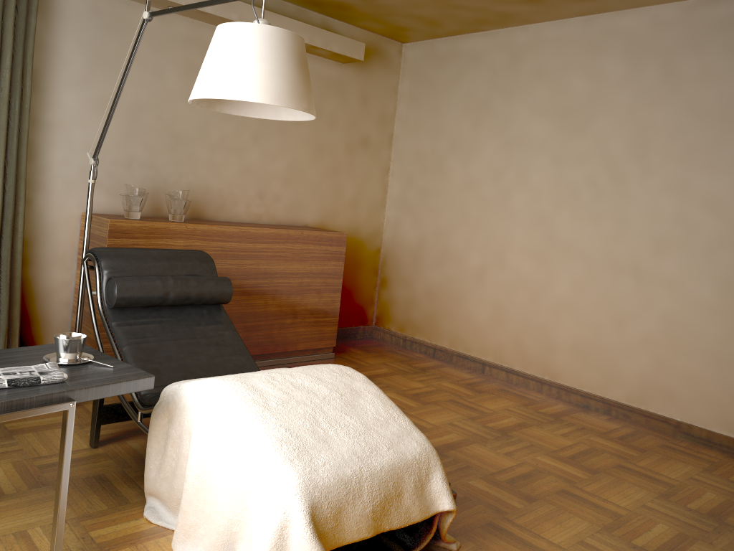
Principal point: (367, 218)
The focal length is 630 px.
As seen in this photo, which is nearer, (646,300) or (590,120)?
(646,300)

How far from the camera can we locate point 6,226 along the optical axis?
3.12 meters

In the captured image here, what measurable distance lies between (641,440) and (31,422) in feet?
10.1

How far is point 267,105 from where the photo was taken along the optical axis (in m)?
2.46

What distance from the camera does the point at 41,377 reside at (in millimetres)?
1797

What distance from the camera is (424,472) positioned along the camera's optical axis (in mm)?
1980

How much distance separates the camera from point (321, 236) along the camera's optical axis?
4.32 m

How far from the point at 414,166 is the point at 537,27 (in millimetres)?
1418

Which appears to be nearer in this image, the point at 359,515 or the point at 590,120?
the point at 359,515

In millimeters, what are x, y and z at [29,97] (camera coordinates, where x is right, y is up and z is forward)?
(-1716, 616, 3221)

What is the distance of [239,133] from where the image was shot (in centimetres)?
432

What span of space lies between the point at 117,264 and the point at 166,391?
818 millimetres

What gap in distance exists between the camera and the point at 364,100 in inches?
199

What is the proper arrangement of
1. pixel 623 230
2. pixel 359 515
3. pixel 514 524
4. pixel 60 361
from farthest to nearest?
pixel 623 230, pixel 514 524, pixel 60 361, pixel 359 515

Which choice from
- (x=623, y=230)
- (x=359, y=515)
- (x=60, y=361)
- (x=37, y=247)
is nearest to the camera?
(x=359, y=515)

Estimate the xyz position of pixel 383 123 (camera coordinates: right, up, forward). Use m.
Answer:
(0.14, 0.79, 5.22)

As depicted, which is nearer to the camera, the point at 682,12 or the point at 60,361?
the point at 60,361

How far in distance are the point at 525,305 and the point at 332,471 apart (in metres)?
2.79

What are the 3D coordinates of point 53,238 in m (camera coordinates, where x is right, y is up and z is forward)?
(-1.77, -0.11, 3.57)

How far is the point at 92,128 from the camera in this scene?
12.0 ft

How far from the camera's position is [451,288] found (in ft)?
15.6

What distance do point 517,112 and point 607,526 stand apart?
2.79 metres

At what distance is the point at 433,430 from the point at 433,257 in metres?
1.85
